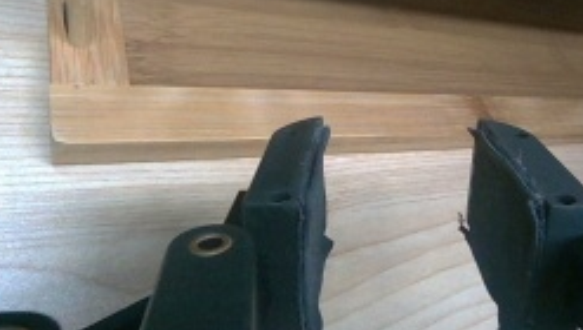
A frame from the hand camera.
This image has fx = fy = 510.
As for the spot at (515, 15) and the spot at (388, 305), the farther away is the spot at (515, 15).
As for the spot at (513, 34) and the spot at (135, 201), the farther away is the spot at (513, 34).
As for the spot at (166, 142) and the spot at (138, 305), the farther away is the spot at (166, 142).
